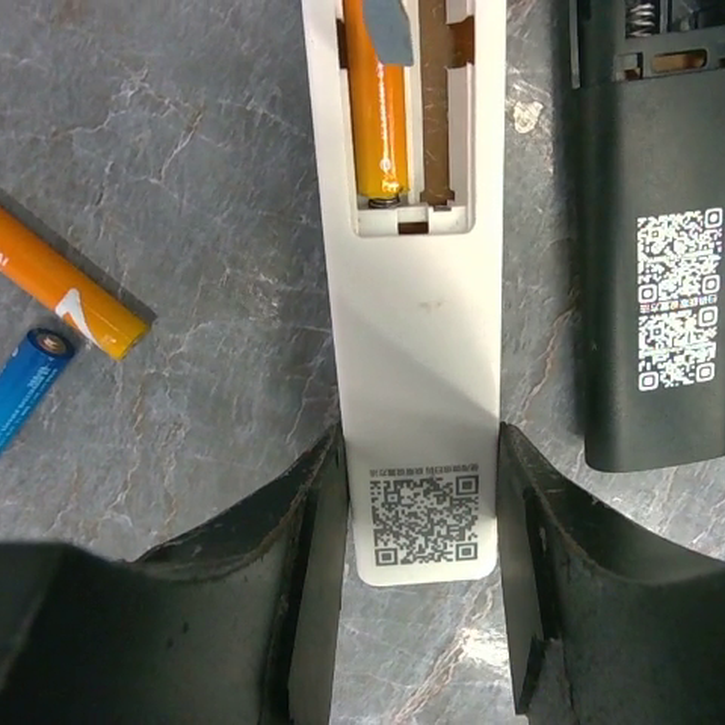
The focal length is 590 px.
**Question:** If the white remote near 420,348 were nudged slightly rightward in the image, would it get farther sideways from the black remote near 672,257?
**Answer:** no

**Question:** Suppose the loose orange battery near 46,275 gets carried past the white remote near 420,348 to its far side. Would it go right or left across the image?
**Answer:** right

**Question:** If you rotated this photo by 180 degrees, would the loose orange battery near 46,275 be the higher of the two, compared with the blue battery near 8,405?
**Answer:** no

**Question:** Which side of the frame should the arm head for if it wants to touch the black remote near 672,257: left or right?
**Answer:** right

